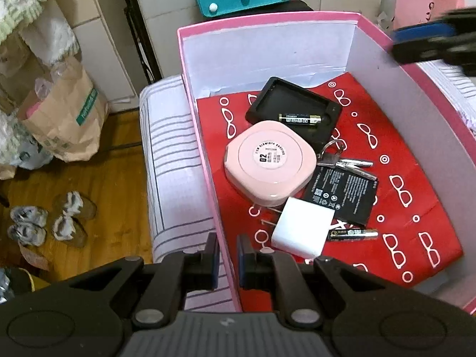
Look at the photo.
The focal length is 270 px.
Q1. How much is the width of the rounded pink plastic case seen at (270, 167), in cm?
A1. 7.4

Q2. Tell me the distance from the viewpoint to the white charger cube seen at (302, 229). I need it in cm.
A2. 19.7

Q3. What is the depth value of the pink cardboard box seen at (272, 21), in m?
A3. 0.233

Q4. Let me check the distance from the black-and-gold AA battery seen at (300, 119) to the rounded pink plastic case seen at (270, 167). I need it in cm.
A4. 6.8

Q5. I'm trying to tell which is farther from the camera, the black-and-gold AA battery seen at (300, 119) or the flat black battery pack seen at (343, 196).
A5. black-and-gold AA battery

